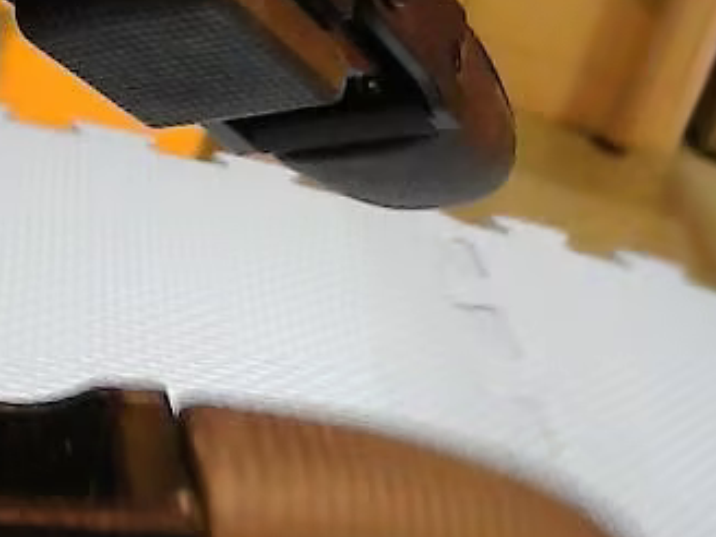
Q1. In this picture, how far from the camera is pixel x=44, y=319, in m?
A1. 0.408 m.

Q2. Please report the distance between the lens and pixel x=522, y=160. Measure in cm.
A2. 219.8 cm.

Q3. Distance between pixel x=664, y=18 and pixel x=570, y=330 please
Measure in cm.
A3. 184.2 cm.

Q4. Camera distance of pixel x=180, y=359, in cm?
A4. 41.4 cm.

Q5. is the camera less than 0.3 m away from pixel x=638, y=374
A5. No.

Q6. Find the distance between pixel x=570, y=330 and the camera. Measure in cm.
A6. 52.5 cm.

